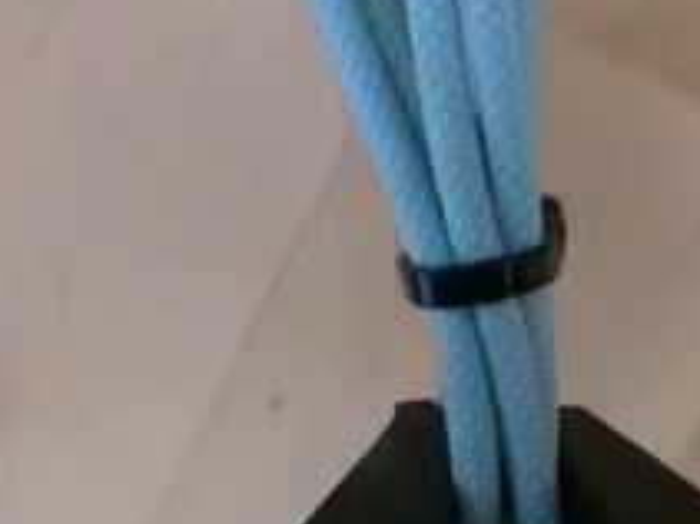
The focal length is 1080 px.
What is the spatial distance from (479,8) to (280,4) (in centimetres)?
7.5

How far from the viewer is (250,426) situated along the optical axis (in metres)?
0.156

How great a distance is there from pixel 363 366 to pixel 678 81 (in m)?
0.057

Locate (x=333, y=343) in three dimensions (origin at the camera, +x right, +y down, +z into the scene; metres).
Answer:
(-0.002, 0.011, 0.151)

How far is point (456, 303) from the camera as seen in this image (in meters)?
0.078

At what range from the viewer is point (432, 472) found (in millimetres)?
86

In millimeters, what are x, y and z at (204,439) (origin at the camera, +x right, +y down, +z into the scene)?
(-21, 26, 158)

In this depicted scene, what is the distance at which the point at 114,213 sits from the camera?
6.18 inches

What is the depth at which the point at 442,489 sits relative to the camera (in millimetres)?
82

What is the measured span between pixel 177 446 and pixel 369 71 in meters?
0.093

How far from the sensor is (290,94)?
0.485 feet

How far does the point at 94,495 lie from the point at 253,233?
4.8cm

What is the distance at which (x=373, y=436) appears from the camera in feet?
0.496

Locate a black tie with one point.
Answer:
[486, 270]

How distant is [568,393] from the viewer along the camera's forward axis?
14.4 cm

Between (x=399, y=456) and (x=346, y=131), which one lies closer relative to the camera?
(x=399, y=456)

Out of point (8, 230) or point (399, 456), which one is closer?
point (399, 456)
